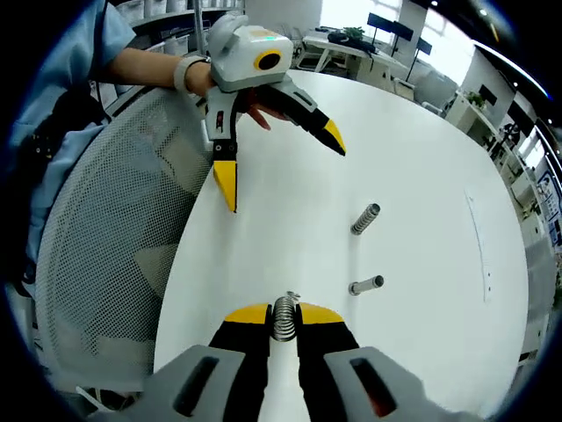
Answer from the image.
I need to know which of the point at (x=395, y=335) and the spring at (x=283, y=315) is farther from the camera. The more distant is the point at (x=395, y=335).
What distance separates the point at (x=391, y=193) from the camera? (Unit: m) 0.276 meters.
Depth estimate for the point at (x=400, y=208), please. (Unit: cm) Somewhere near 26.3 centimeters.
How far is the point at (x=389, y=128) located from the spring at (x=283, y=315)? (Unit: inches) Estimated: 18.7 inches.
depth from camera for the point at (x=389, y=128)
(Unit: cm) Approximately 37.6 centimeters.
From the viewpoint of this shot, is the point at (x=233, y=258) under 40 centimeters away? Yes
